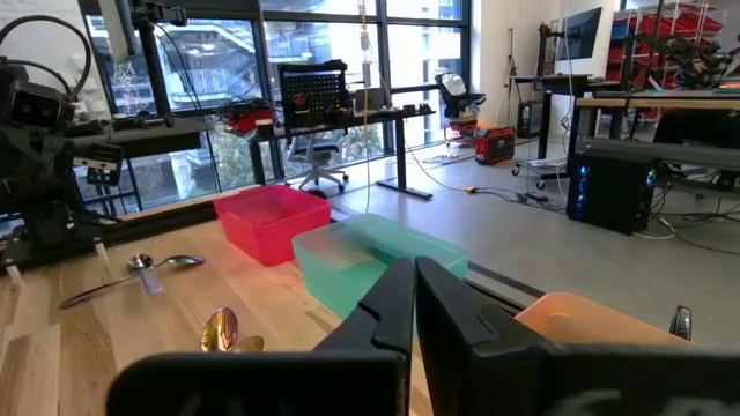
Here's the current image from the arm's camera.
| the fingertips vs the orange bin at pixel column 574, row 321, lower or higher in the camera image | higher |
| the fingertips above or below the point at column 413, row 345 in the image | above |
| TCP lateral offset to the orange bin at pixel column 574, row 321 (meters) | right by 0.15 |
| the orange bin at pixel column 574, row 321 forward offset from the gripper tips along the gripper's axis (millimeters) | 161 |
